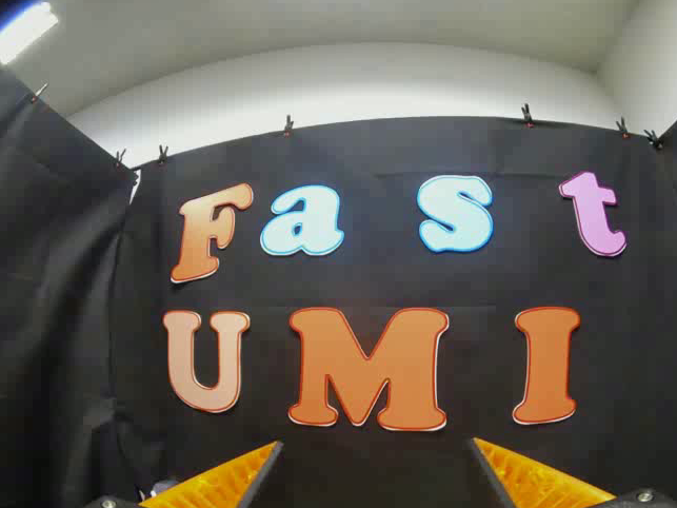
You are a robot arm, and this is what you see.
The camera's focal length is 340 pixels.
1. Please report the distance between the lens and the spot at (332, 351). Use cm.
76.6
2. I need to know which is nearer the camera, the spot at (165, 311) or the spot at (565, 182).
spot at (565, 182)
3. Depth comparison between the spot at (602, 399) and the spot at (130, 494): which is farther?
spot at (130, 494)
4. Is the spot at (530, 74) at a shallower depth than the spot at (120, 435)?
nope
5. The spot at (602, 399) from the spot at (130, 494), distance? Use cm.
146.0
